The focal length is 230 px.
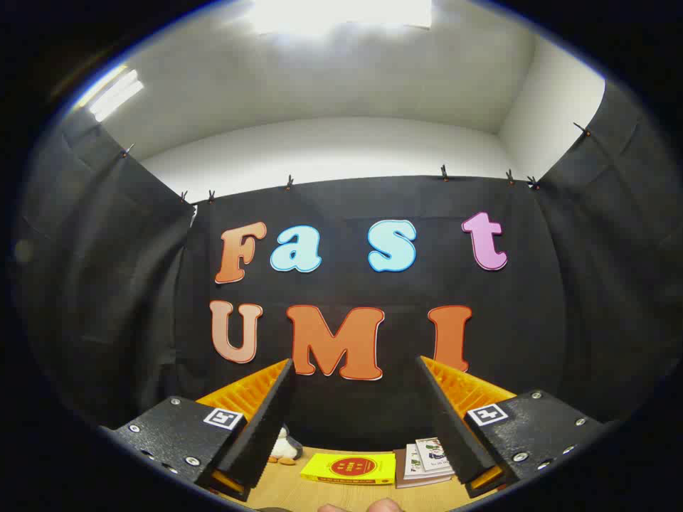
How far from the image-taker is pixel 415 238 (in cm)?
90.2

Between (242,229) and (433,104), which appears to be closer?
(242,229)

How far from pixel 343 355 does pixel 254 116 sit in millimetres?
2584

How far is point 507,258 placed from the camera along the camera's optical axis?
0.770 m

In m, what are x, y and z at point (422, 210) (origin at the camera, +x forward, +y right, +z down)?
(0.962, 0.353, -0.230)

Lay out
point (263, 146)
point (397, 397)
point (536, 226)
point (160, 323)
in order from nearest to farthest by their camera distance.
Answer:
1. point (397, 397)
2. point (536, 226)
3. point (160, 323)
4. point (263, 146)

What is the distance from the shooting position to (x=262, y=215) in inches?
47.23

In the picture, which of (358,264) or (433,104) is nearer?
(358,264)

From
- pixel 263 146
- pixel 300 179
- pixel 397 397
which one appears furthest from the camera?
pixel 263 146

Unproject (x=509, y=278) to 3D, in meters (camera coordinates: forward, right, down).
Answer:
(0.731, 0.648, 0.093)

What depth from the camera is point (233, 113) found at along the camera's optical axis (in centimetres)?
185.3

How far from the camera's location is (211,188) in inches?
63.39

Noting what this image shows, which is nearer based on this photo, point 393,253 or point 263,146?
point 393,253

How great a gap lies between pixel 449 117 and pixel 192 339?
2934 millimetres

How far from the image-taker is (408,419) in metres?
0.584

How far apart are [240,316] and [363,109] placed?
2246 mm

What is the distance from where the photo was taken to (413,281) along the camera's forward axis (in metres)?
0.819

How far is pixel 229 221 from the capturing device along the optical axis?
1.264 meters

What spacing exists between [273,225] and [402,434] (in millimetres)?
1190

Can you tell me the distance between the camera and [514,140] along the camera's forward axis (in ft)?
5.113

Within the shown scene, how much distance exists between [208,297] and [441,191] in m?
1.302

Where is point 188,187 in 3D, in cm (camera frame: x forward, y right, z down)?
(171.1, -139.2, -72.7)

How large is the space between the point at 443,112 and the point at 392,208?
177.9 centimetres
